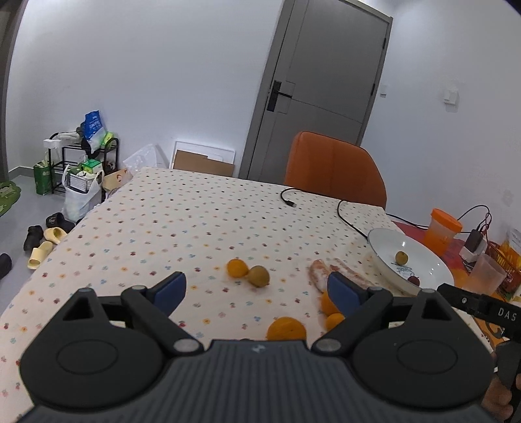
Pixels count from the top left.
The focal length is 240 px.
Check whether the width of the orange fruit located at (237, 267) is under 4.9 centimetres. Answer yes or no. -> Yes
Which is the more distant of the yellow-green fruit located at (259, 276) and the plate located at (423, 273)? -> The plate
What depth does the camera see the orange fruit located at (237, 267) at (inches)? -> 11.7 inches
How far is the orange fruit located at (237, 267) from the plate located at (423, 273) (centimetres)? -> 39.0 centimetres
